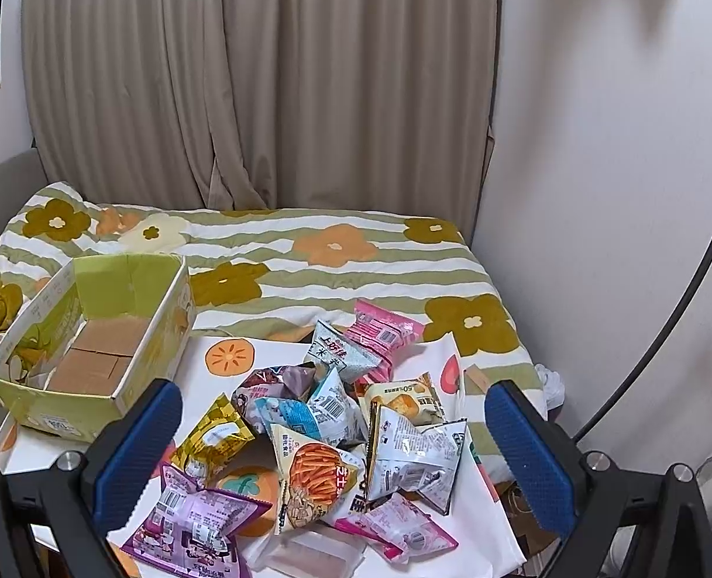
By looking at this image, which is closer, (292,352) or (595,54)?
(292,352)

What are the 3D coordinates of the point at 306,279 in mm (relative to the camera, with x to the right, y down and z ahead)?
(-154, -29, 1110)

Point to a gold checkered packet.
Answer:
(213, 436)

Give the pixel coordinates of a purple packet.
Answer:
(196, 532)

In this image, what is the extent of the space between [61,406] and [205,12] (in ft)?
4.73

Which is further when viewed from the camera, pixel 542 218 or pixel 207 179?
pixel 207 179

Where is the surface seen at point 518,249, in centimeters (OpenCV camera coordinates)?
(62.7, -14.8, 128.3)

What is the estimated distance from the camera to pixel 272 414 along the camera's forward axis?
0.38 meters

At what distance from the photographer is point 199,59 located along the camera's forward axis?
3.805ft

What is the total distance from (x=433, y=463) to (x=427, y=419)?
9.2 centimetres

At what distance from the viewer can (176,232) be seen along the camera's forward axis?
1.26 m

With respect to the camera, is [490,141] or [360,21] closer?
[360,21]

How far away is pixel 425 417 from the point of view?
0.45 metres

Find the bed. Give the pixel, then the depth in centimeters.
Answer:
[330, 263], 119.4 centimeters

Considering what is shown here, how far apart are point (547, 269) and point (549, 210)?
0.20 meters

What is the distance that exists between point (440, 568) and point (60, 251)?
1.46 m

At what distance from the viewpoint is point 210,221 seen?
53.95 inches

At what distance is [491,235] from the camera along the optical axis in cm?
151.6

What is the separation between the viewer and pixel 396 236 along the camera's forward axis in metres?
1.40

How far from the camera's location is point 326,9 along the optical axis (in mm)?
1110

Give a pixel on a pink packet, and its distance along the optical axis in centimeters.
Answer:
(383, 331), 56.3 centimeters
